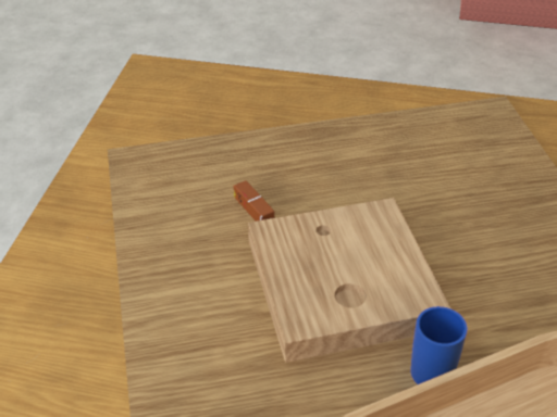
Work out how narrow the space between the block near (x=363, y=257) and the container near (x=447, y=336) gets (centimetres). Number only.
2.0
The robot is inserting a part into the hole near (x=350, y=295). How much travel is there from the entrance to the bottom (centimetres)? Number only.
0.8
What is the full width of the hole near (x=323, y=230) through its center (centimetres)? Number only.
1.4
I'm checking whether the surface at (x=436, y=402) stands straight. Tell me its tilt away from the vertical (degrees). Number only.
0
